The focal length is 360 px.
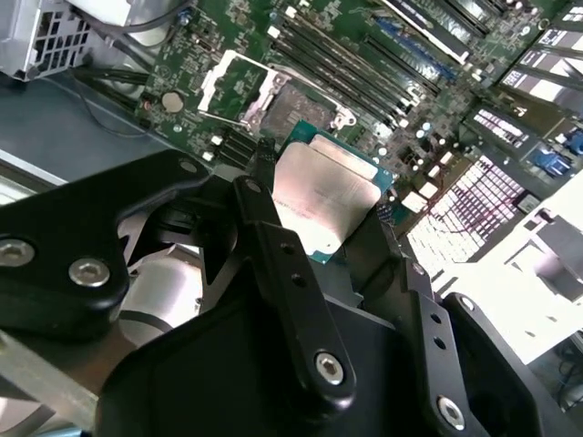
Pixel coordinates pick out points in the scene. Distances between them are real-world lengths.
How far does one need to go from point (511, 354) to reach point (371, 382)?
4.9 cm

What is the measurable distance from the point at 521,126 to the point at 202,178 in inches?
11.24

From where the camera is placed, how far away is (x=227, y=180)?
0.117 metres

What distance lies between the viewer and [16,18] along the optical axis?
0.822 feet

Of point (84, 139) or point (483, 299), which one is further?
point (483, 299)

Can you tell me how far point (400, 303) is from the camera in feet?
0.331

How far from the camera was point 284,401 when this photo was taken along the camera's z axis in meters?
0.061

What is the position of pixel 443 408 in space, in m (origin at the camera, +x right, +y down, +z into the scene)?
(0.028, 0.036, 0.066)

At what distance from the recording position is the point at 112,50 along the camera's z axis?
1.146 ft

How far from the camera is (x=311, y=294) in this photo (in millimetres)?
77

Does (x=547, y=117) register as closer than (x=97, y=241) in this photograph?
No

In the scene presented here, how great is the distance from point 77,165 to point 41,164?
0.086ft

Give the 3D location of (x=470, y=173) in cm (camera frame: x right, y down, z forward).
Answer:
(17.5, -4.2, 34.8)

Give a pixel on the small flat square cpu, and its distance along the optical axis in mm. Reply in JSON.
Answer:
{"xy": [327, 198], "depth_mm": 144}

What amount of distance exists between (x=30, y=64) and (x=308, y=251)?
0.269m

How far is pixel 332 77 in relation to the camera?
13.57 inches

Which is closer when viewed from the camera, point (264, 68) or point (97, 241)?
point (97, 241)

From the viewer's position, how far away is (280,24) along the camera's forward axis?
30.8 cm
